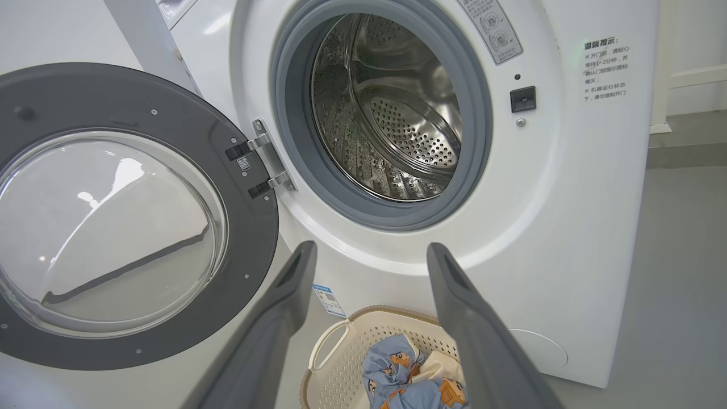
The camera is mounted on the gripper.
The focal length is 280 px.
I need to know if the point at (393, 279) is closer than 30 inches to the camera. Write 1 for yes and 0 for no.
1
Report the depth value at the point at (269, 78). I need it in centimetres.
41.3 centimetres.
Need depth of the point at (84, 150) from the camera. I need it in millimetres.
354 millimetres.
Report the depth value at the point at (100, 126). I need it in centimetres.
35.7 centimetres.
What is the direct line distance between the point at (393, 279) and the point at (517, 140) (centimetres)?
30.6 centimetres.
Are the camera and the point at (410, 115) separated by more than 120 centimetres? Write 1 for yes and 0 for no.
0
